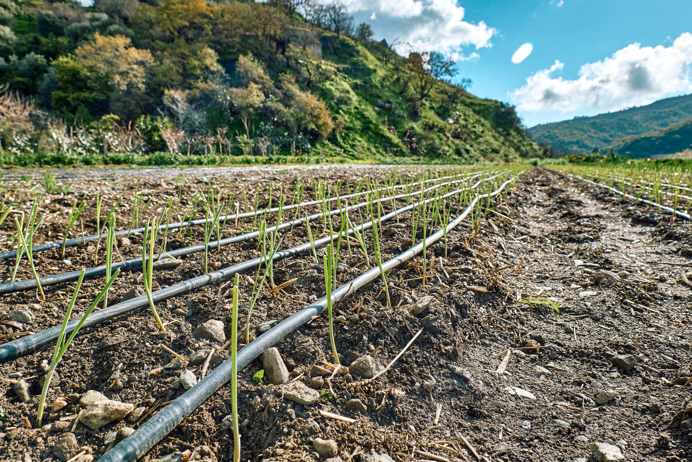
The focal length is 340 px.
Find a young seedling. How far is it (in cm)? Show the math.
Location: (66, 343)
Opposite edges: (36, 420), (119, 268)
Apparent size = sqrt((119 - 36)**2 + (420 - 268)**2) = 173 px
Actual size ~ 15.1 cm
Distance = focal length * actual size / apparent size = 340 * 15.1 / 173 = 29.7 cm
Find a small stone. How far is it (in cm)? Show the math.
Location: (104, 413)
Opposite edges: (79, 420), (133, 404)
Apparent size = sqrt((133 - 79)**2 + (420 - 404)**2) = 56 px
Actual size ~ 5.0 cm
Distance = focal length * actual size / apparent size = 340 * 5.0 / 56 = 30.4 cm
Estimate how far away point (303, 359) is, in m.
0.390
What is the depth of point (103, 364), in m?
0.363
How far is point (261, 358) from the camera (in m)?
0.380
